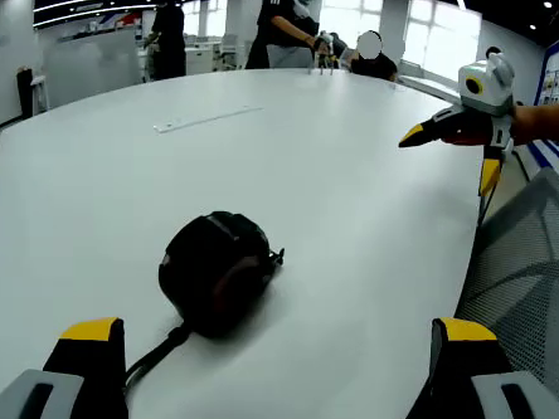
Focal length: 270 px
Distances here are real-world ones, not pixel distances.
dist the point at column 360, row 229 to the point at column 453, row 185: 0.29 m
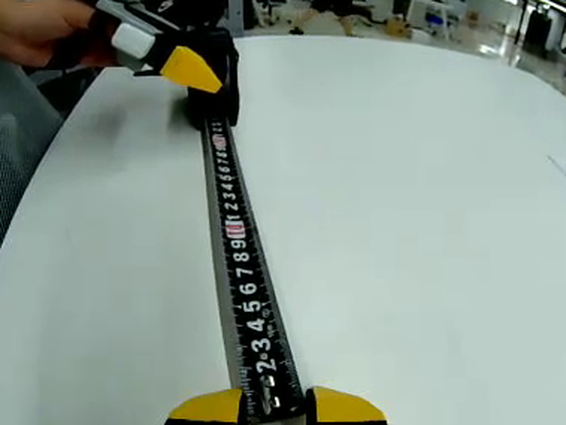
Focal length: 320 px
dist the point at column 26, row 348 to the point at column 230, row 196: 0.16 m
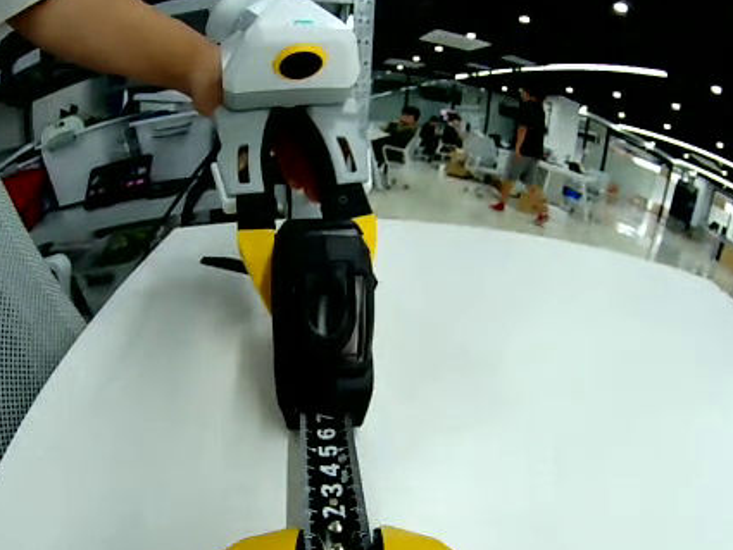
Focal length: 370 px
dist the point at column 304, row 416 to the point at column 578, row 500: 0.15 m
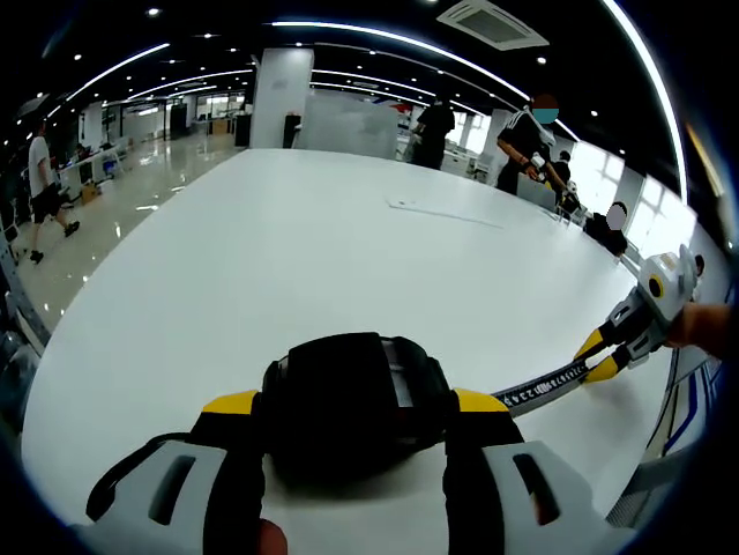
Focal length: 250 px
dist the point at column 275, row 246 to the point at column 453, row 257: 0.25 m
